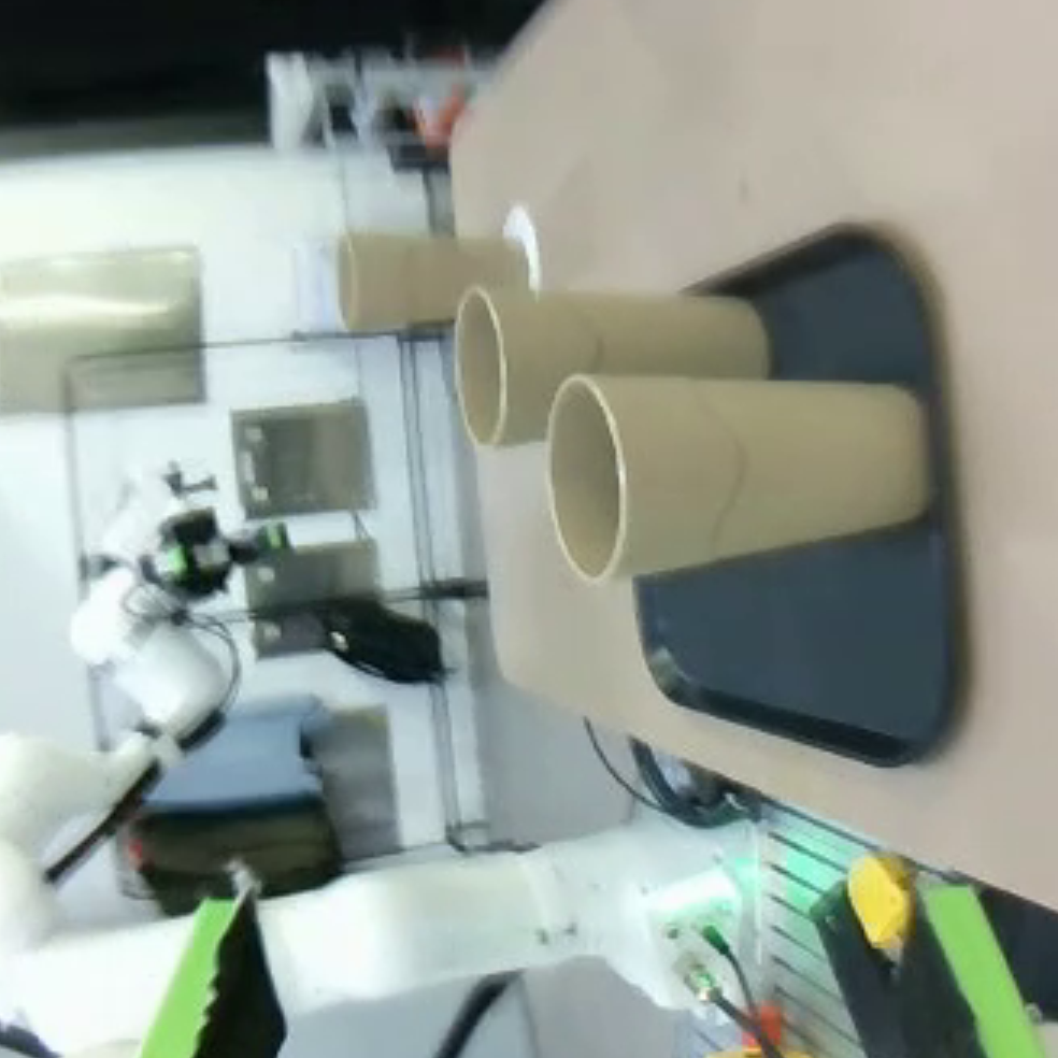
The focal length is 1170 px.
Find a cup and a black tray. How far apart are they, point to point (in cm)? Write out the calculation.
Cup: pixel (524, 343), depth ~ 56.4 cm
Black tray: pixel (824, 643), depth ~ 61.7 cm
Difference across the image ~ 21.7 cm
Depth difference = 61.7 - 56.4 = 5.3 cm
Total distance = sqrt(difference across the image**2 + depth difference**2) = sqrt(21.7**2 + 5.3**2) = 22.3 cm
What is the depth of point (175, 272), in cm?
410.5
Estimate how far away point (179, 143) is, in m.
4.113
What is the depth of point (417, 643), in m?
4.305
